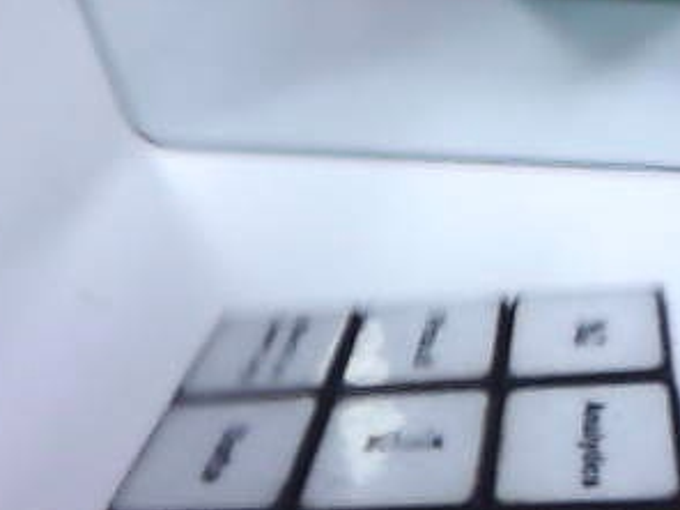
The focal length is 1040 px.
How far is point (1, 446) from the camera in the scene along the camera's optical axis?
0.648 ft

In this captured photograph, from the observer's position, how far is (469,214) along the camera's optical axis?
0.670 ft

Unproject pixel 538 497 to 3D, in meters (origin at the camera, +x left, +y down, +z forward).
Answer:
(-0.017, 0.020, 0.089)

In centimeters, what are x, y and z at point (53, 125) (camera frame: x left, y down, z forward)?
(6.4, -3.0, 24.6)

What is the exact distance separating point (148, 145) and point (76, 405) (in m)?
0.063

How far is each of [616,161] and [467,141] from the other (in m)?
0.031

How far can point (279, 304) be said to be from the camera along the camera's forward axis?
20.2cm

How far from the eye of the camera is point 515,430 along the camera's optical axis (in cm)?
9.5

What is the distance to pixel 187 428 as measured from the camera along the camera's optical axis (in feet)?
0.340

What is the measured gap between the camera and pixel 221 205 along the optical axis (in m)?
0.221

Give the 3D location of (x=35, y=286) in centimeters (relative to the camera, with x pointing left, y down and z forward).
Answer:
(5.9, 0.5, 21.8)

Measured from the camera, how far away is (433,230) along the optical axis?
20.4 cm

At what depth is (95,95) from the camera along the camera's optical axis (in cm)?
25.0

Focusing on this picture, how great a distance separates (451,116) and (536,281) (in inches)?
1.80

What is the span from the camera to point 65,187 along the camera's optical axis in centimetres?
23.4

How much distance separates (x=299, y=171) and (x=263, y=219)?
0.045 feet

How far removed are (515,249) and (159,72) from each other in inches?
3.90

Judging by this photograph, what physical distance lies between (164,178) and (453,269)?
6.9cm
